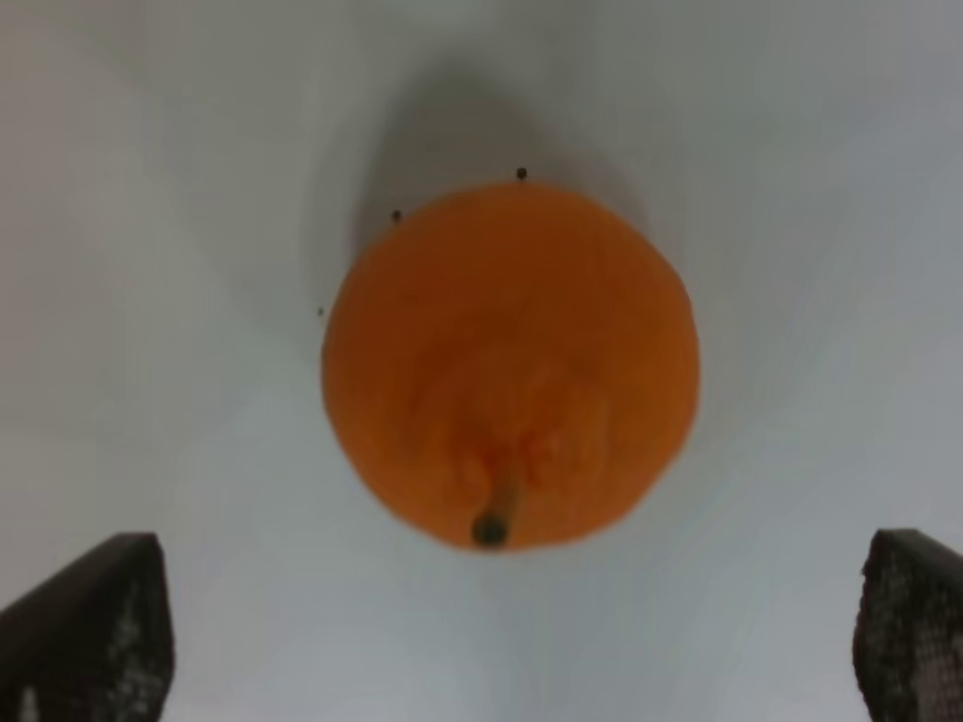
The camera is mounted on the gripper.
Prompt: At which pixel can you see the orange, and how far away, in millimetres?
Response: x=512, y=364, 165 mm

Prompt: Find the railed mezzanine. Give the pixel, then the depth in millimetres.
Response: not in the image

